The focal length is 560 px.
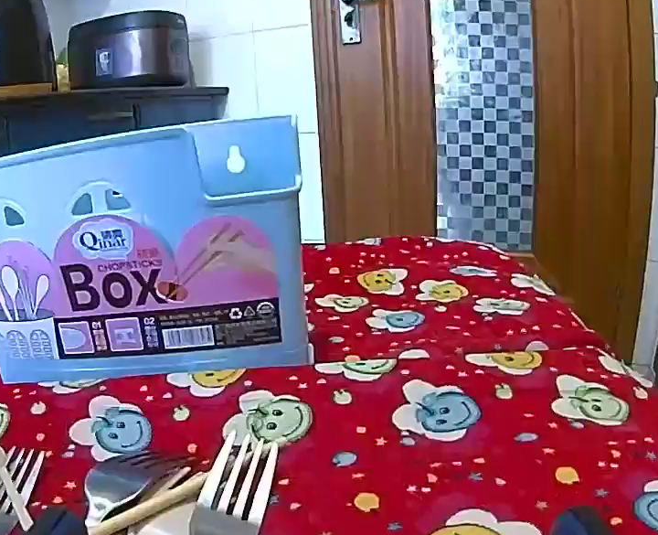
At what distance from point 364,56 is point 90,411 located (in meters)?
1.293

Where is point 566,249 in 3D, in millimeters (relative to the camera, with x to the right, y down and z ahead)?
(613, -62, 1368)

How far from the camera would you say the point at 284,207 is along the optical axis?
0.893ft

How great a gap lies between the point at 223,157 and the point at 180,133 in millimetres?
63

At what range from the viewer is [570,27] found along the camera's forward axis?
1.218m

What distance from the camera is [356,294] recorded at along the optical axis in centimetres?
42.5

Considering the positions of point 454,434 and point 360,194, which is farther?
point 360,194

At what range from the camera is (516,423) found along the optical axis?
223 mm

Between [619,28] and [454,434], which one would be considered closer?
[454,434]

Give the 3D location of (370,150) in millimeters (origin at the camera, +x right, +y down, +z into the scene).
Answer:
(107, -304, 1429)

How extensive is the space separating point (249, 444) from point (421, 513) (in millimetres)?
83

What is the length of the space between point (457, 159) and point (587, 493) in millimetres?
1292

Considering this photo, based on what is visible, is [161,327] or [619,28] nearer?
[161,327]

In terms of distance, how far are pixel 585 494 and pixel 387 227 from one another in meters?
1.319

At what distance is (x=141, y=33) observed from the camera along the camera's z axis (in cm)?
122.8

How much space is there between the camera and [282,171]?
31.4 centimetres

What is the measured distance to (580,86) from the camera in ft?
4.105

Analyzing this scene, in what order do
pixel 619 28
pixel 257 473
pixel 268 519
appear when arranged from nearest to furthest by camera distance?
pixel 268 519, pixel 257 473, pixel 619 28

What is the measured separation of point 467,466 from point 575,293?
1333 millimetres

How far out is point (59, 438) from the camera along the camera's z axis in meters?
0.228

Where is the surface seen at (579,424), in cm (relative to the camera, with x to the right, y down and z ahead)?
(10.9, 6.5, 21.8)

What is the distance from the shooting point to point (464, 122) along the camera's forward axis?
1.359 meters

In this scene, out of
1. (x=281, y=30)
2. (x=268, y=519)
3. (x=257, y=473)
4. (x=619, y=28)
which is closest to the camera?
(x=268, y=519)
